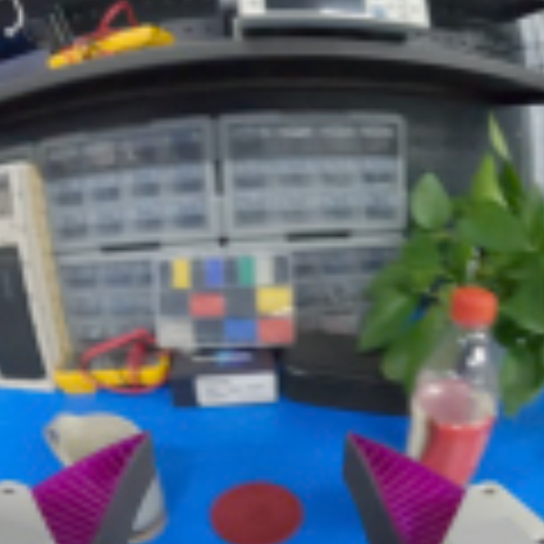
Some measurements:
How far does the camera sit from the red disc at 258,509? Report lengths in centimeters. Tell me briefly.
The red disc at 258,509 lies at roughly 33.9 cm from the camera.
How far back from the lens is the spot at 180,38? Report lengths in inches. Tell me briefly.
The spot at 180,38 has a depth from the camera of 26.6 in.
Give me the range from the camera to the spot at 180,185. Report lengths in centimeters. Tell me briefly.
From the viewpoint of this photo, the spot at 180,185 is 56.9 cm away.
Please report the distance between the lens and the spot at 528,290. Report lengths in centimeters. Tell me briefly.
From the viewpoint of this photo, the spot at 528,290 is 29.6 cm away.
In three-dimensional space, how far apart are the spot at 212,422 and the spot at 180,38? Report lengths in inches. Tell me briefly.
The straight-line distance between the spot at 212,422 and the spot at 180,38 is 27.2 in.
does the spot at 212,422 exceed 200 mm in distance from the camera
Yes.
